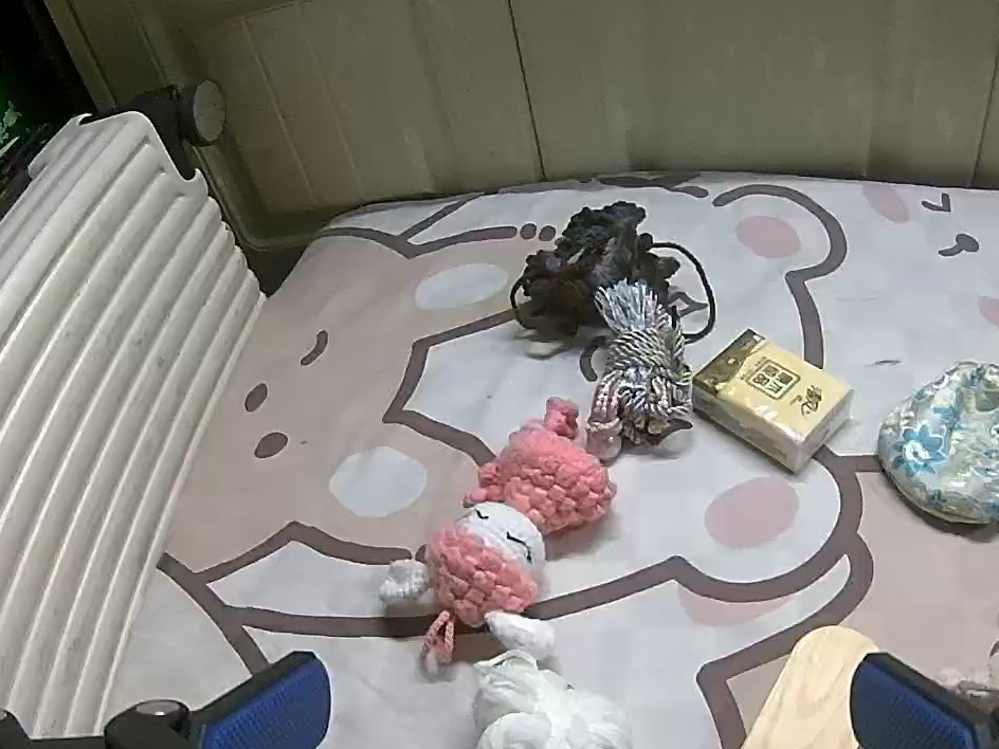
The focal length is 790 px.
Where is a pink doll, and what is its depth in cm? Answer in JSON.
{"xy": [501, 529], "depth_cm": 34.7}
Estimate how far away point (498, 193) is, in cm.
58.8
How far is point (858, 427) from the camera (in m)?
0.415
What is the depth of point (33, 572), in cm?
31.9
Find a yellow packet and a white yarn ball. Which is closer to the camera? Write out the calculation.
Yellow packet: at (772, 396), depth ≈ 40.3 cm
White yarn ball: at (548, 747), depth ≈ 27.9 cm
Comparison: 27.9 < 40.3
Closer to the camera: white yarn ball
